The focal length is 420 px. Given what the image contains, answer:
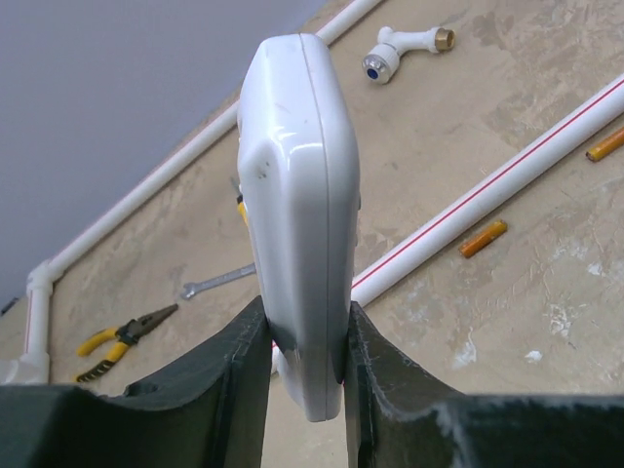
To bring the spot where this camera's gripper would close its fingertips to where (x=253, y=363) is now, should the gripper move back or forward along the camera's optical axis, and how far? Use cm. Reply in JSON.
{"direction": "back", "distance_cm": 4.9}

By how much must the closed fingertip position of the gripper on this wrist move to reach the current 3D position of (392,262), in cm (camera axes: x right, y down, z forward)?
(6.8, -0.1, 20.1)

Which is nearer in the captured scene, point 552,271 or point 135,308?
point 552,271

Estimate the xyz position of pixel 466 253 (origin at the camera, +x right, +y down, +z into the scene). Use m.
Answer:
(0.127, 0.016, 0.337)

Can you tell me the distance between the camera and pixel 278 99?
7.5 centimetres

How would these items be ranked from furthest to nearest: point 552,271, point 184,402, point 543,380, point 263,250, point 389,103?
1. point 389,103
2. point 552,271
3. point 543,380
4. point 263,250
5. point 184,402

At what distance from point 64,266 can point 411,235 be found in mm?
575

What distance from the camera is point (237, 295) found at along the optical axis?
459mm

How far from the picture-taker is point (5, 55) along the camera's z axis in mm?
550

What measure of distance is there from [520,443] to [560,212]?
342 millimetres

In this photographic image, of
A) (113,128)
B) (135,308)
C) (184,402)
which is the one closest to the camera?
(184,402)

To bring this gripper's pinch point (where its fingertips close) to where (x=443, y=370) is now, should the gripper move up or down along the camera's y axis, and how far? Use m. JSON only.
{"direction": "down", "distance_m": 0.077}

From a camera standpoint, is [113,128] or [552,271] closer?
[552,271]

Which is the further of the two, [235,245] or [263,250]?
[235,245]

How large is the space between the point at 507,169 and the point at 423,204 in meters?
0.082

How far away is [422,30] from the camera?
513mm

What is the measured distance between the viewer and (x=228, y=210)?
54.2 centimetres

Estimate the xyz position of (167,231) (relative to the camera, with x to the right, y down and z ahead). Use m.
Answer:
(-0.201, -0.003, 0.591)

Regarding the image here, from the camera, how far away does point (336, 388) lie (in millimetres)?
124

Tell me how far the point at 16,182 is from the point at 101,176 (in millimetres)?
115

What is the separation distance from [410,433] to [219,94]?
0.724m

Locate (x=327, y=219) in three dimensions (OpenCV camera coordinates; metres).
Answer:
(0.003, -0.003, 0.075)

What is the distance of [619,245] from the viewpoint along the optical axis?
285mm

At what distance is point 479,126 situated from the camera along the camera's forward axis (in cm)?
39.9

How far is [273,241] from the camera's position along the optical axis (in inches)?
3.30

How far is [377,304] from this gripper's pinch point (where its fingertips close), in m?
0.226

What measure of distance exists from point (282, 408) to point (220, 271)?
0.185 m
